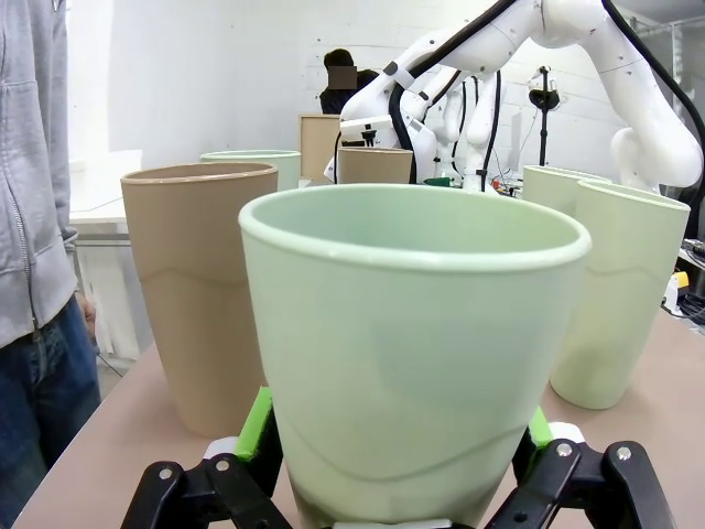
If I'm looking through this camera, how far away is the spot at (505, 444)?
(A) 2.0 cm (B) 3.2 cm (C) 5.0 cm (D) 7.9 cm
D
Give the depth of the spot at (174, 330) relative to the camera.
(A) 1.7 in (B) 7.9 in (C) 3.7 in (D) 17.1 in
B
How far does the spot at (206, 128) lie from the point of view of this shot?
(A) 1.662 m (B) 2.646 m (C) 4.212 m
B
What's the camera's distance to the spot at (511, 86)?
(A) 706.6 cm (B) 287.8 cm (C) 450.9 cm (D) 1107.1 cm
B
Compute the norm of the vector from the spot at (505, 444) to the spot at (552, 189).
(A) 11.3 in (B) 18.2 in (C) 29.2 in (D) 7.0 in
A
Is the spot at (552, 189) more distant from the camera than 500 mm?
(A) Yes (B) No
B
